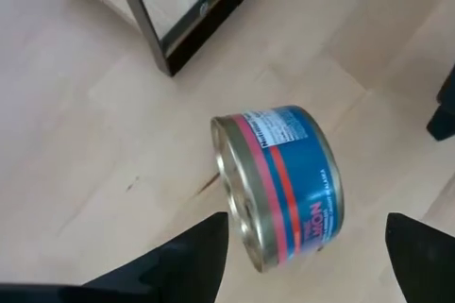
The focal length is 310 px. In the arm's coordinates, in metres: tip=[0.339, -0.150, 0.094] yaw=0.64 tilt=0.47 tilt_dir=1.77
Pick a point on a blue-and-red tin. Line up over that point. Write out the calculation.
Blue-and-red tin: pixel (281, 185)
Spot straight below the gripper: (284, 221)
Error right in the image ≈ -0.001 m
Error up in the image ≈ 0.015 m
Image right, in the arm's axes = (cos(yaw), sin(yaw)) = (cos(0.64), sin(0.64)) = (0.802, 0.597)
Image up, in the arm's axes = (-sin(yaw), cos(yaw)) = (-0.597, 0.802)
Move = error right × image right + error up × image up = -0.001 × (0.802, 0.597) + 0.015 × (-0.597, 0.802) = (-0.010, 0.011) m
New position = tip + move = (0.339, -0.150) + (-0.010, 0.011) = (0.329, -0.139) m
Length of the move = √((-0.010)² + 0.011²) = 0.015 m
Lined up to begin with (within 0.02 m)? 0.015 < 0.02, so yes
